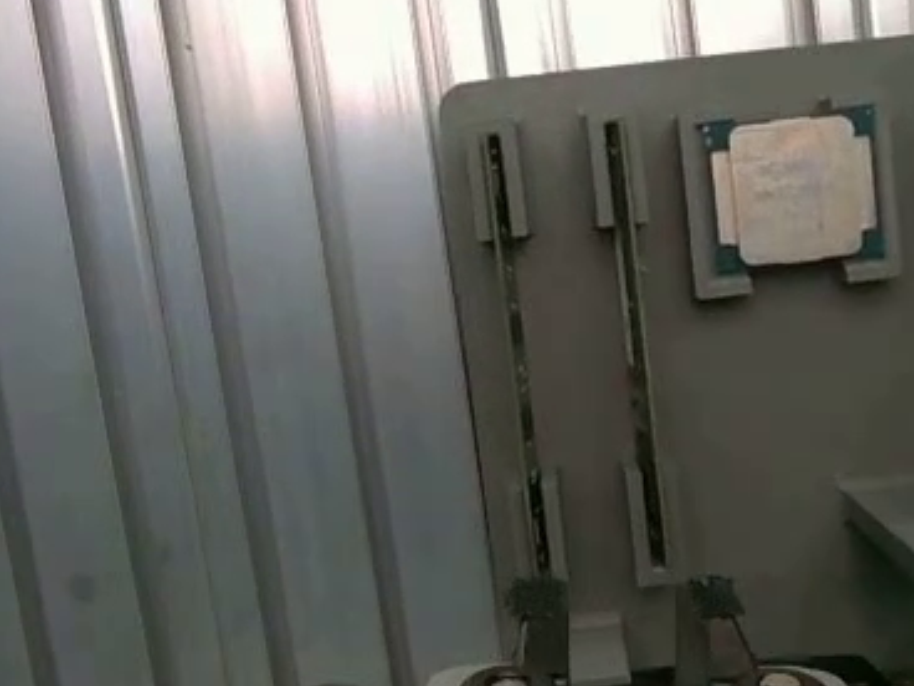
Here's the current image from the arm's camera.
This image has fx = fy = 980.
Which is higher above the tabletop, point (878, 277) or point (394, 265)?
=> point (878, 277)
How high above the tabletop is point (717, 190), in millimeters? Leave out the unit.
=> 23
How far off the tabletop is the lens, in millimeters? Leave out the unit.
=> 324
